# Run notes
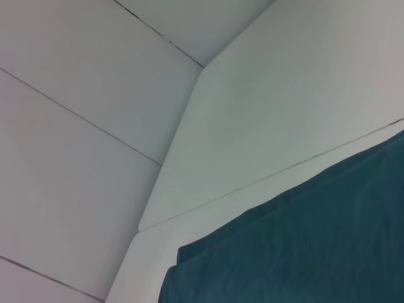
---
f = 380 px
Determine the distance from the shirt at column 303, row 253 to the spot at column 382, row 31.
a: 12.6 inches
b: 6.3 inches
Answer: a
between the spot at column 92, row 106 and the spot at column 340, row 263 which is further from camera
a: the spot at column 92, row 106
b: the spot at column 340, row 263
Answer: a
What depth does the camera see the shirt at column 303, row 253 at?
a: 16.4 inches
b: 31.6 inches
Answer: a
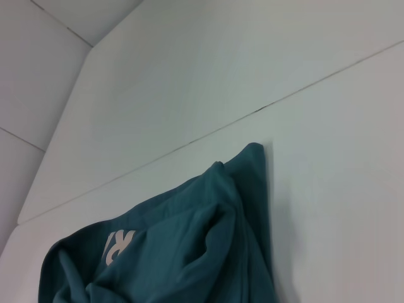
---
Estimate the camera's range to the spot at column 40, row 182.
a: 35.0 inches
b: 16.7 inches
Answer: a
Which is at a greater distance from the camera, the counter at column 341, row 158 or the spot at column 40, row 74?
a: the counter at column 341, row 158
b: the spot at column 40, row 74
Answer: b
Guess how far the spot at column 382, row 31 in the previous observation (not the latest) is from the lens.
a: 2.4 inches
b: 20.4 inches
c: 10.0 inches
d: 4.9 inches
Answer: b
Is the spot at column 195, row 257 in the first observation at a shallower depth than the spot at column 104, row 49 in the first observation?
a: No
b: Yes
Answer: b
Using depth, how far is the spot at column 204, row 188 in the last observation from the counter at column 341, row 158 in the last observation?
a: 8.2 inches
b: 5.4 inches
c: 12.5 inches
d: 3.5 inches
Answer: b
